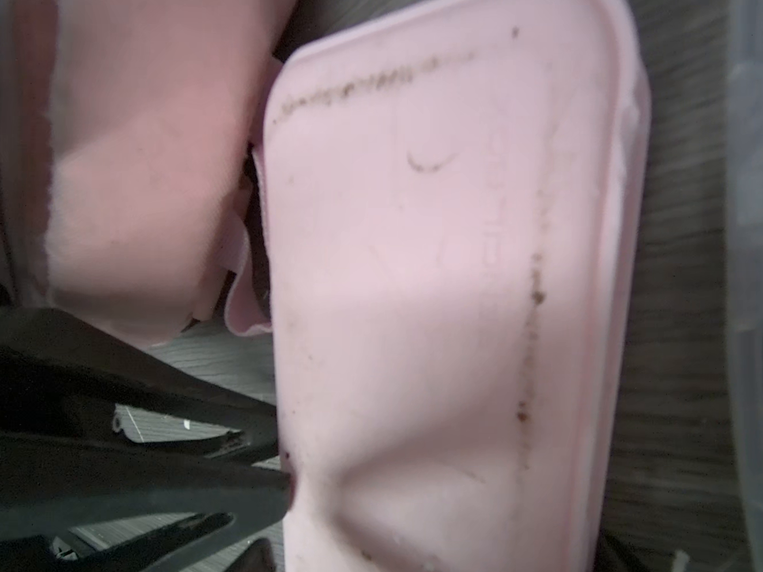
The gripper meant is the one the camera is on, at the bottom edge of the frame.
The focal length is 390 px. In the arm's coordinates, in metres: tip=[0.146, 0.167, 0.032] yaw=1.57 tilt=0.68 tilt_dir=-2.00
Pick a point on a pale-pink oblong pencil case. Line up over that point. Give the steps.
Pale-pink oblong pencil case: pixel (458, 122)
Spot straight below the gripper: (434, 555)
Gap right in the picture ≈ 0.007 m
Gap up in the picture ≈ 0.090 m
Picture right, in the arm's axes = (cos(yaw), sin(yaw)) = (cos(1.57), sin(1.57)) = (0.001, 1.000)
Picture up, in the arm's axes = (-sin(yaw), cos(yaw)) = (-1.000, 0.001)
Move = gap right * picture right + gap up * picture up = 0.007 * (0.001, 1.000) + 0.090 * (-1.000, 0.001) = (-0.090, 0.007) m
Goal = tip + move = (0.146, 0.167) + (-0.090, 0.007) = (0.056, 0.174) m
Length of the move = sqrt((-0.090)^2 + 0.007^2) = 0.090 m
Lined up before the move (within 0.02 m)? 0.090 >= 0.02, so no
